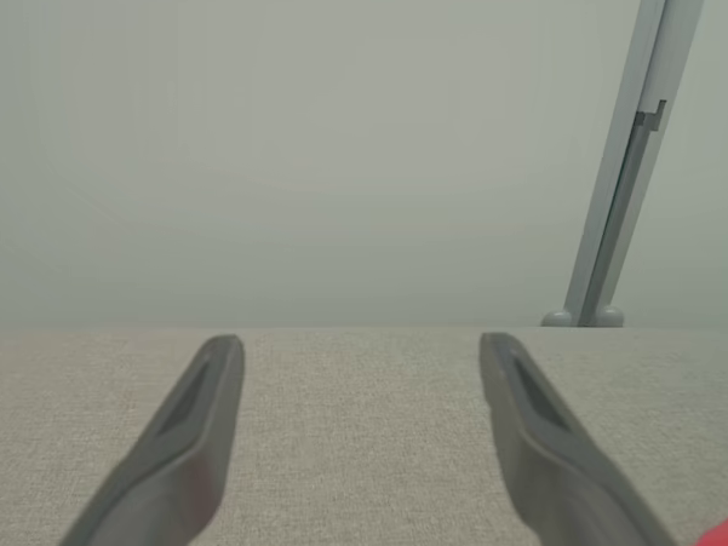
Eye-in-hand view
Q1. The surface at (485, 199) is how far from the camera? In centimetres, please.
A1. approx. 69.3 cm

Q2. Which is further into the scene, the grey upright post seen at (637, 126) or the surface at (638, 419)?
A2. the grey upright post seen at (637, 126)

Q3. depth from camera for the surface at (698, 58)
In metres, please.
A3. approx. 0.662 m

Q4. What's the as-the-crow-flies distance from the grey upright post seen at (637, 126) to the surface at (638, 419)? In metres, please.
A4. approx. 0.470 m

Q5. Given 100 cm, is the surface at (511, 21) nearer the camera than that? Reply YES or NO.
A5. YES

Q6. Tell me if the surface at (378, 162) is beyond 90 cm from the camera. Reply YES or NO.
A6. NO

